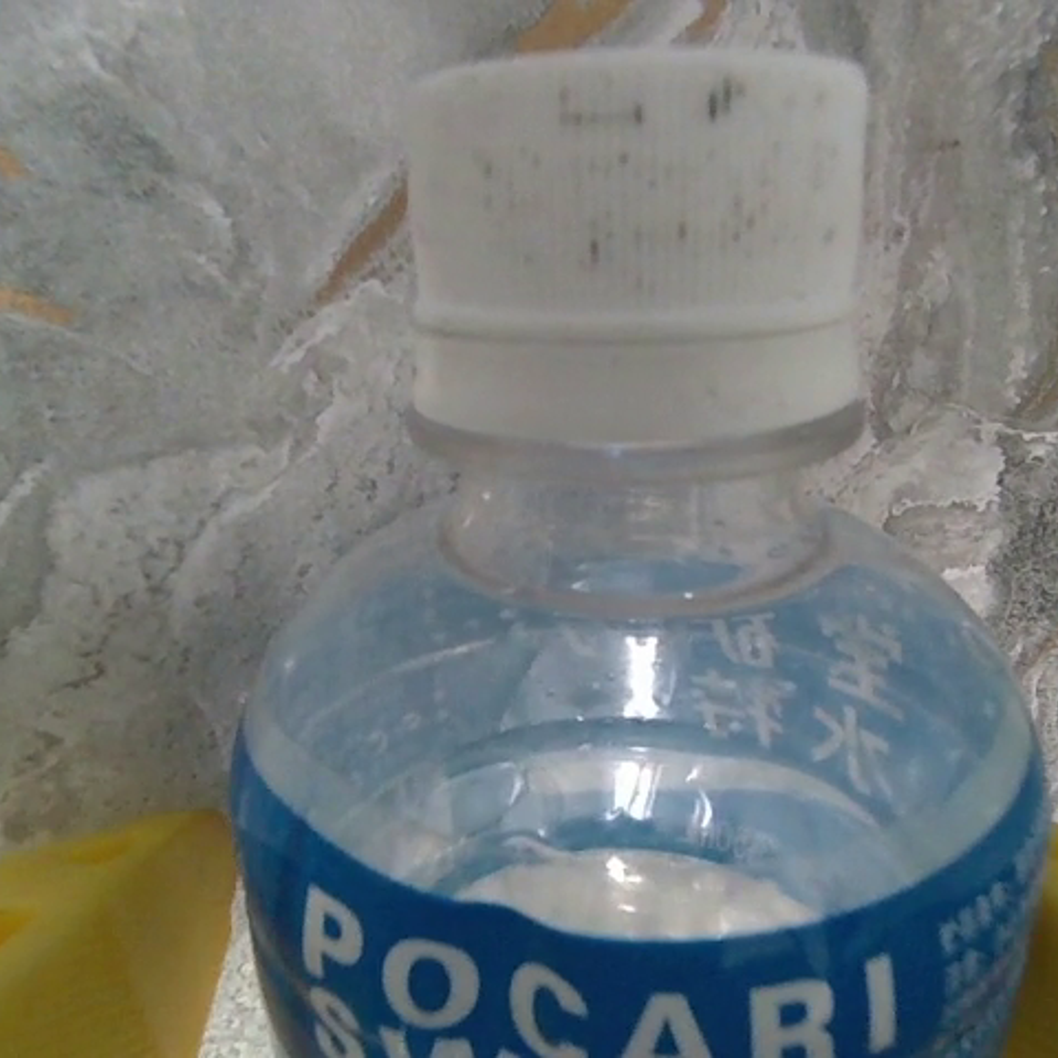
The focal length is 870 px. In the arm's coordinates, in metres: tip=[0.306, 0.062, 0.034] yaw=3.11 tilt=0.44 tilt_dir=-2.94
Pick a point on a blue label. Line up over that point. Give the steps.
Blue label: pixel (389, 968)
Going straight down, the gripper lands at: (504, 755)
Gap right in the picture ~ -0.024 m
Gap up in the picture ~ 0.017 m (as if seen from straight overhead; perspective puts the point's pixel below the landing spot)
Picture right, in the arm's axes = (cos(yaw), sin(yaw)) = (cos(3.11), sin(3.11)) = (-1.000, 0.032)
Picture up, in the arm's axes = (-sin(yaw), cos(yaw)) = (-0.032, -1.000)
Move = gap right * picture right + gap up * picture up = -0.024 * (-1.000, 0.032) + 0.017 * (-0.032, -1.000) = (0.023, -0.018) m
Goal = tip + move = (0.306, 0.062) + (0.023, -0.018) = (0.329, 0.044) m
Length of the move = sqrt(0.023**2 + (-0.018)**2) = 0.029 m
Lined up to begin with (within 0.02 m)? 0.029 >= 0.02, so no
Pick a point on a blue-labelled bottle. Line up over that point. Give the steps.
Blue-labelled bottle: pixel (629, 761)
Going straight down, the gripper lands at: (504, 755)
Gap right in the picture ~ -0.006 m (as if seen from straight overhead; perspective puts the point's pixel right of the landing spot)
Gap up in the picture ~ 0.028 m
Picture right, in the arm's axes = (cos(yaw), sin(yaw)) = (cos(3.11), sin(3.11)) = (-1.000, 0.032)
Picture up, in the arm's axes = (-sin(yaw), cos(yaw)) = (-0.032, -1.000)
Move = gap right * picture right + gap up * picture up = -0.006 * (-1.000, 0.032) + 0.028 * (-0.032, -1.000) = (0.005, -0.028) m
Goal = tip + move = (0.306, 0.062) + (0.005, -0.028) = (0.311, 0.034) m
Length of the move = sqrt(0.005**2 + (-0.028)**2) = 0.028 m
Lined up to begin with (within 0.02 m)? 0.028 >= 0.02, so no
